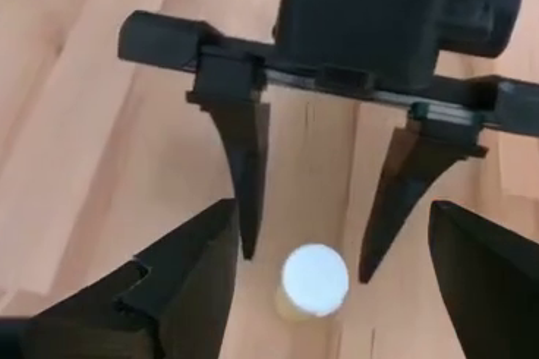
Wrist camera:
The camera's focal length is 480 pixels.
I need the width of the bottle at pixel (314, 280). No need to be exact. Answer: 3 centimetres
